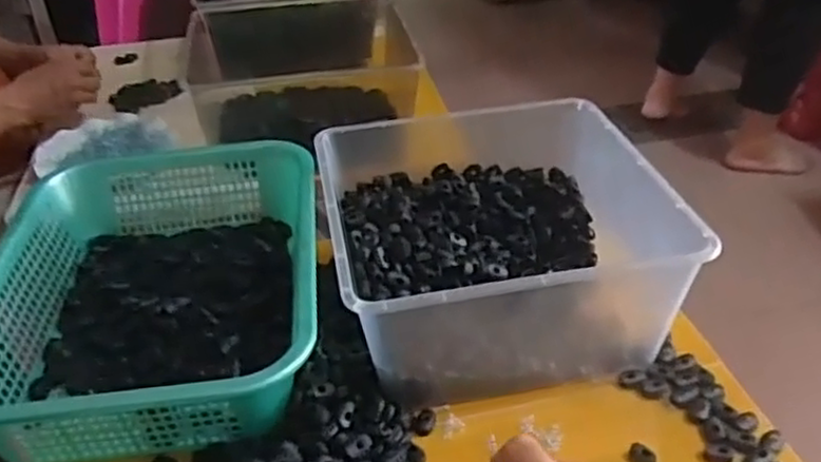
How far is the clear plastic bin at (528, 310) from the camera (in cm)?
71.4
